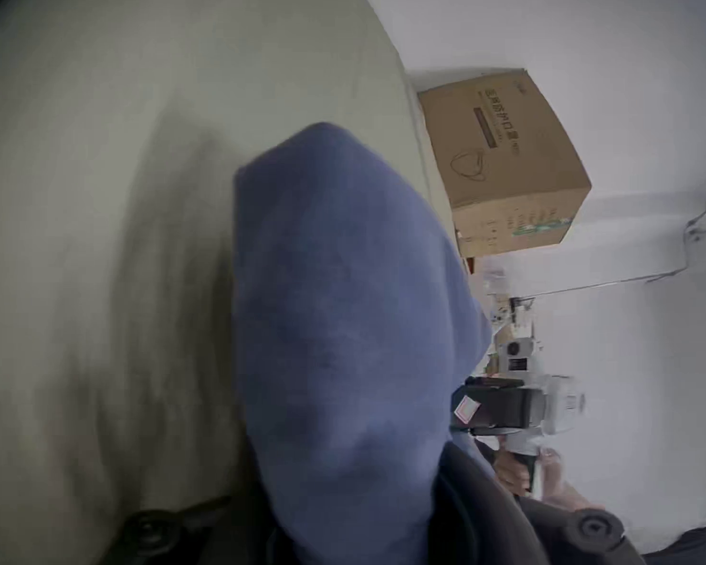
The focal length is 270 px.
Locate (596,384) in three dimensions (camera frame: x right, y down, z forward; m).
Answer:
(2.394, 0.932, 1.809)

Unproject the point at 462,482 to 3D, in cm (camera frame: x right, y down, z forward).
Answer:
(2.6, 4.7, 4.9)

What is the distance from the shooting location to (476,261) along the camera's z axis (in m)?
1.47

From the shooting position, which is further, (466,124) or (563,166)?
(466,124)

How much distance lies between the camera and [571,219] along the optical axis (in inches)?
31.33

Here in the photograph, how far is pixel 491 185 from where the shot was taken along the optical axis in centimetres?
75.4

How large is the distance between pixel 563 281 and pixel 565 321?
402 mm

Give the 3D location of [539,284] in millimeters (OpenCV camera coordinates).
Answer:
(1817, -27, 2259)

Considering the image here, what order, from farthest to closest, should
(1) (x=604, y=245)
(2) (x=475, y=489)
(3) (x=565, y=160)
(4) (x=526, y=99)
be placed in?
(1) (x=604, y=245) > (4) (x=526, y=99) > (3) (x=565, y=160) > (2) (x=475, y=489)

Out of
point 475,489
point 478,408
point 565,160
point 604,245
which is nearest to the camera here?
point 475,489

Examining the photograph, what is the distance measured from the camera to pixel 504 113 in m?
0.78

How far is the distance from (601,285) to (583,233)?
62.3 cm

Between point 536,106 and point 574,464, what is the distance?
3020 mm

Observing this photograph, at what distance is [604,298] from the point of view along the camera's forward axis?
1984 mm

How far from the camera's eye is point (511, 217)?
83.0 centimetres

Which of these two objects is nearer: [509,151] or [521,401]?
[521,401]

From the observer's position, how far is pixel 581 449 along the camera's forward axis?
1.66 metres

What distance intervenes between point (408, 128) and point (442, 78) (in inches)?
32.75

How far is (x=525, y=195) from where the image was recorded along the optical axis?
2.297ft

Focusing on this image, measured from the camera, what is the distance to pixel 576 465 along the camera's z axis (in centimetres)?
162.9

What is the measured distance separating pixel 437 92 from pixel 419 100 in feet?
0.28

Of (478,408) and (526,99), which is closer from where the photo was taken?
(478,408)

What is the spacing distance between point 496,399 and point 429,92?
3.837 feet
